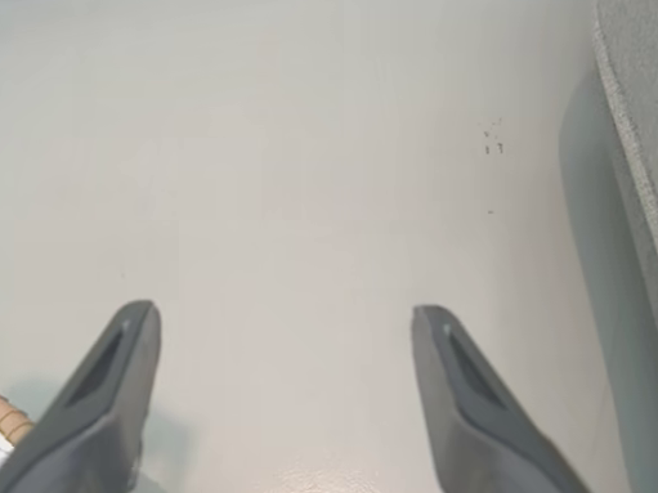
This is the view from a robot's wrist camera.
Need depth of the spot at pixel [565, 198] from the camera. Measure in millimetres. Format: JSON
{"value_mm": 412}

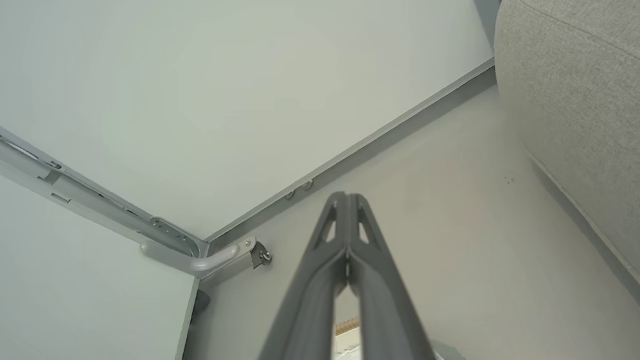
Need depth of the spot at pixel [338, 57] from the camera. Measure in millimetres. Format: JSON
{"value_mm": 632}

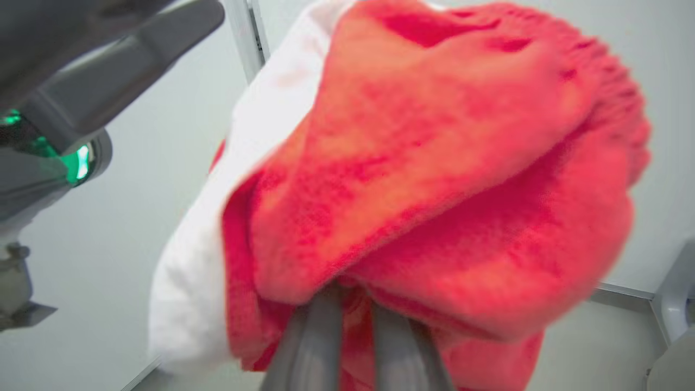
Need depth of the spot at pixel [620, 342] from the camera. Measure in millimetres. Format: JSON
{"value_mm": 522}

